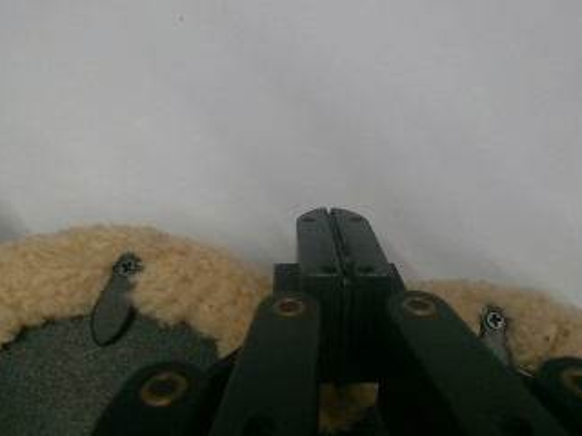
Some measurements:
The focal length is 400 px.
The point at [479, 200] lies at roughly 13.3 cm from the camera.
The point at [321, 97] is at a depth of 14.2 cm.
The distance between the lens and the point at [199, 233] is 12.5 cm.
Taking depth into account, the point at [479, 200] and the point at [293, 311] are 9.1 cm apart.
